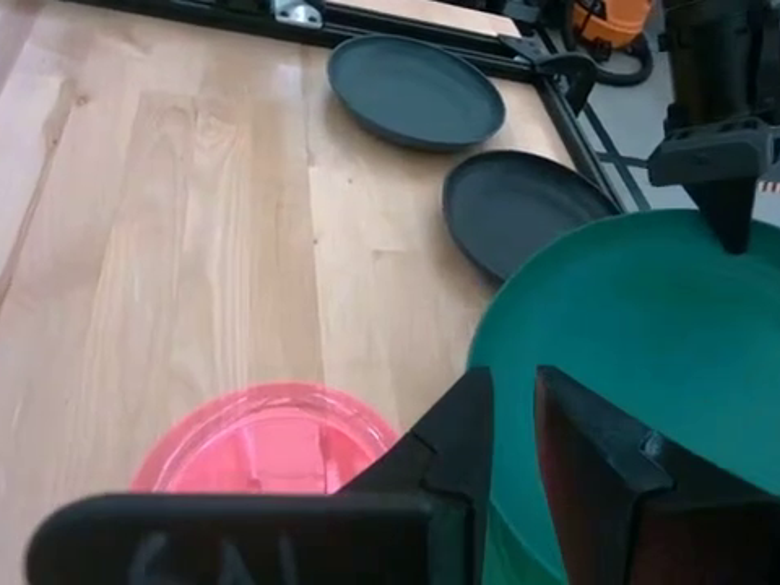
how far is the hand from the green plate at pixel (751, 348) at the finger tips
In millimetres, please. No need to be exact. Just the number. 266
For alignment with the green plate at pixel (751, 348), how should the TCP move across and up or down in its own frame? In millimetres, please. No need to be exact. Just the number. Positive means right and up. 166, -86
